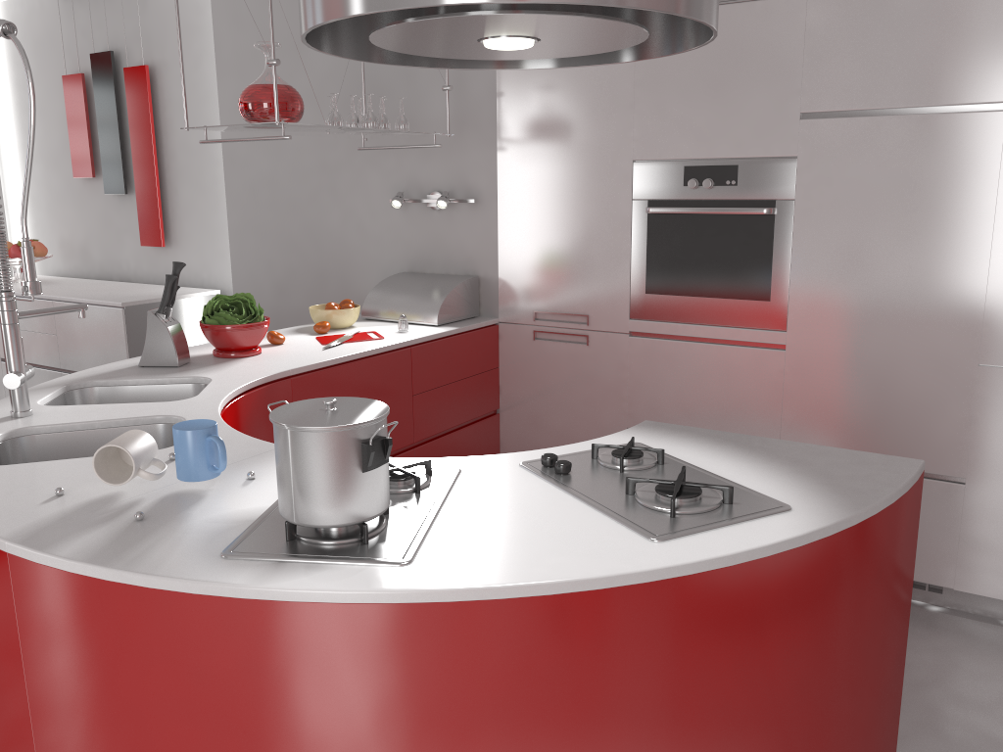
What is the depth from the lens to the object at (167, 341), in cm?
276.5
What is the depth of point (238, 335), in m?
2.88
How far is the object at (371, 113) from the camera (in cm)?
327.6
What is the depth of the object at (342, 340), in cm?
316.9
